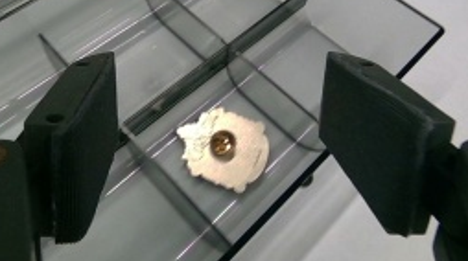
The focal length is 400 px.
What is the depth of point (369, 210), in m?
0.17
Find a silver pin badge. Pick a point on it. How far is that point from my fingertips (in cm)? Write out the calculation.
Where the fingertips would meet: pixel (227, 105), depth ≈ 11.4 cm
Silver pin badge: pixel (227, 144), depth ≈ 17.5 cm
Forward = object depth − fingertip depth = 17.5 − 11.4 = 6.1 cm
Right of the fingertips ≈ 0.5 cm
Down from the fingertips ≈ 2.1 cm
Straight-line distance = √(forward² + right² + down²) = √(6.1² + 0.5² + 2.1²) = 6.5 cm
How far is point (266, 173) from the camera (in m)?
0.17
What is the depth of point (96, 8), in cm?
21.4
